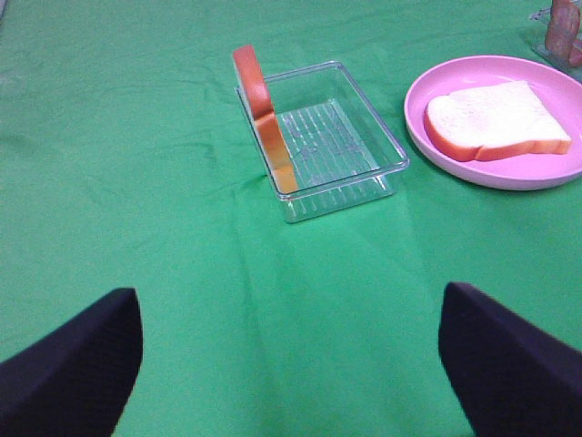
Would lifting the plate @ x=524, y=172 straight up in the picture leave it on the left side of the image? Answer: no
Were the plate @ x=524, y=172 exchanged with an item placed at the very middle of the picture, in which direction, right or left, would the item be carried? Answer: right
